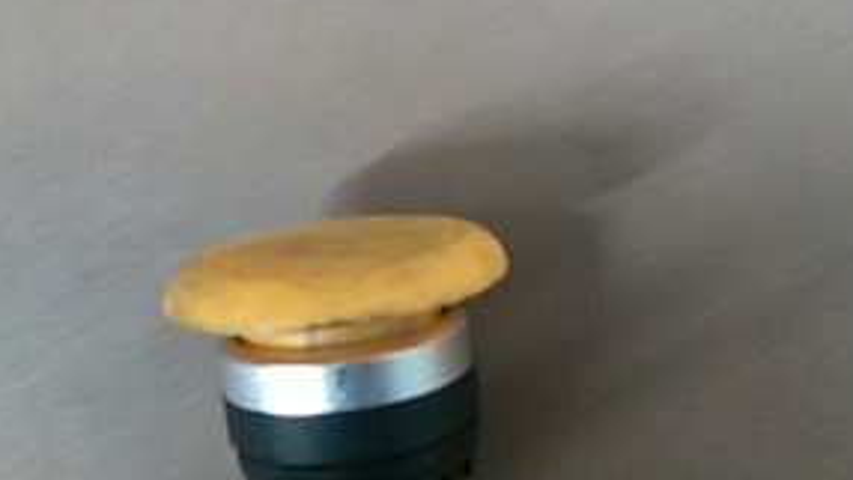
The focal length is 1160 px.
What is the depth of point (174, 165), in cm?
16.0
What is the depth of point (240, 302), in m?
0.117
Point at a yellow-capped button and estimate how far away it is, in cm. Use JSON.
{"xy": [338, 278], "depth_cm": 11.7}
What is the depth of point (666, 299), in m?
0.154
